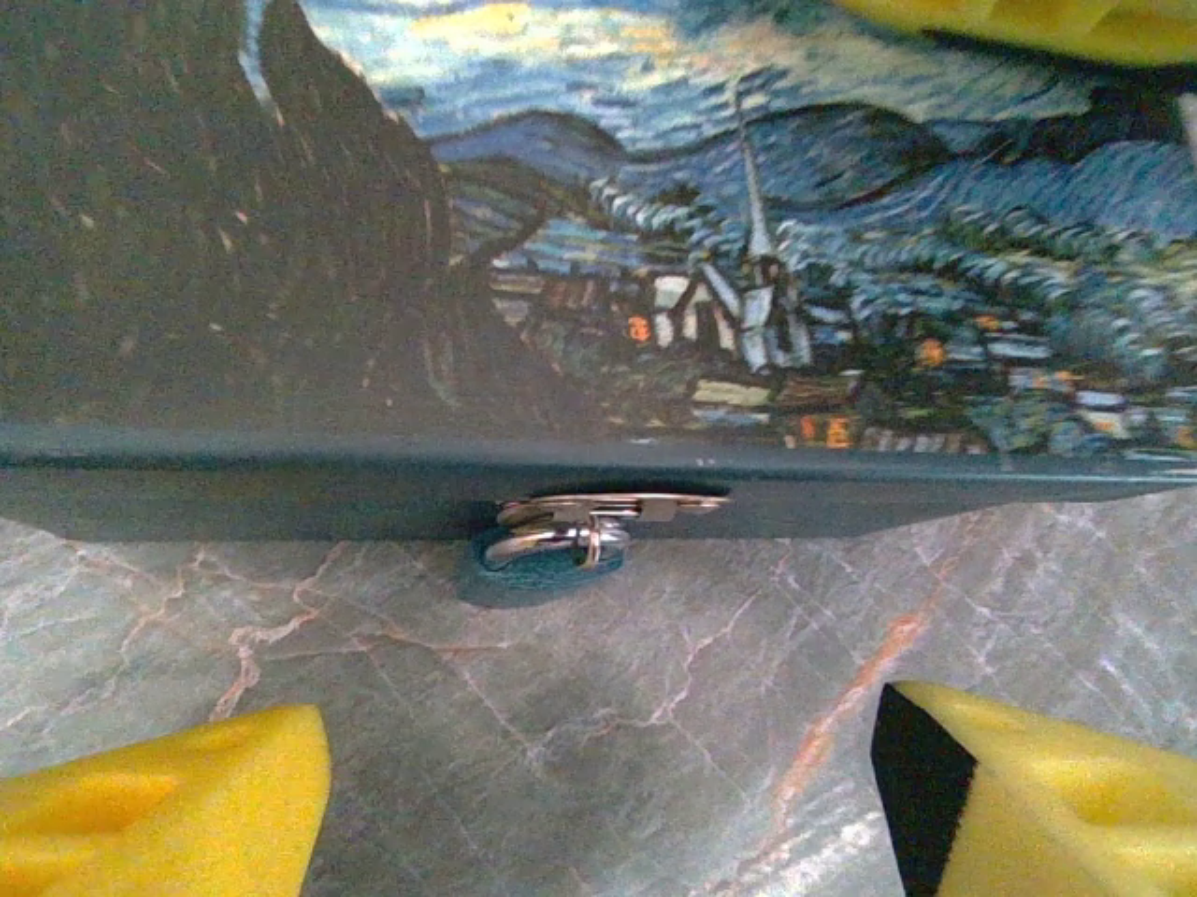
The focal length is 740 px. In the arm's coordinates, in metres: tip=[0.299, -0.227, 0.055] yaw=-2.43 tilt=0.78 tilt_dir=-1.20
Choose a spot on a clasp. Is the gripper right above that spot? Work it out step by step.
Clasp: at (608, 505)
Where the gripper would land: (525, 702)
Offset right in the image ≈ -0.002 m
Offset up in the image ≈ 0.025 m
Image right, in the arm's axes = (cos(yaw), sin(yaw)) = (cos(-2.43), sin(-2.43)) = (-0.757, -0.653)
Image up, in the arm's axes = (-sin(yaw), cos(yaw)) = (0.653, -0.757)
Move = offset right · image right + offset up · image up = -0.002 · (-0.757, -0.653) + 0.025 · (0.653, -0.757) = (0.018, -0.018) m
Target = tip + move = (0.299, -0.227) + (0.018, -0.018) = (0.317, -0.245) m
Length of the move = √(0.018² + (-0.018)²) = 0.025 m
Lined up (within 0.02 m)? 0.025 ≥ 0.02, so no
